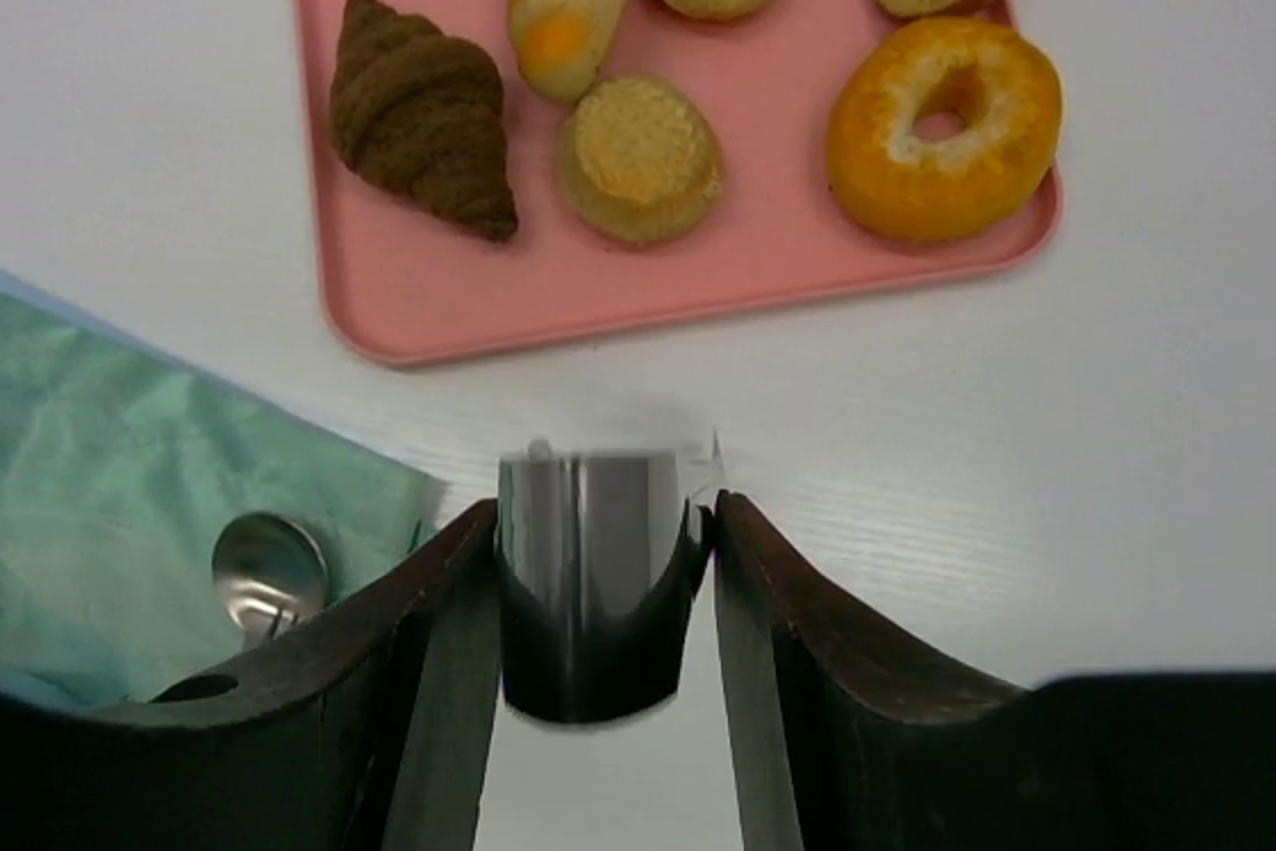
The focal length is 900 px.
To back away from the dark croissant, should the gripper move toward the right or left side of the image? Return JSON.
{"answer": "right"}
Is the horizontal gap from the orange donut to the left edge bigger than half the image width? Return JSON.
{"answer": "yes"}
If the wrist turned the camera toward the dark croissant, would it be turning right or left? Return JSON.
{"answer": "left"}
